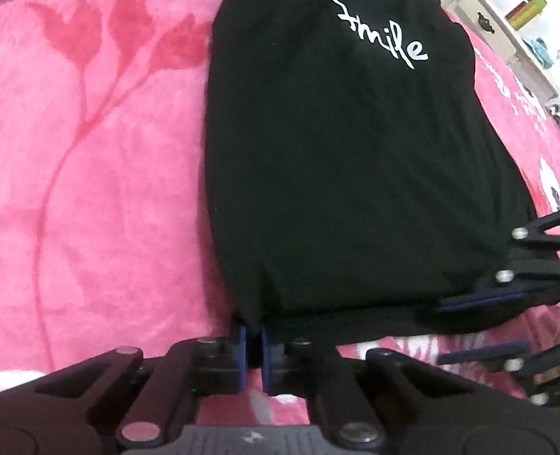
What depth would a depth sensor at the camera report for the spot at (417,143), in mm? Answer: 306
Would you say the spot at (72,107) or the spot at (386,380) is farther from the camera? Answer: spot at (72,107)
Which is the more distant of the spot at (46,264) and the spot at (300,248)? Answer: spot at (300,248)
What is the depth value of the spot at (207,260), in mm? Answer: 169
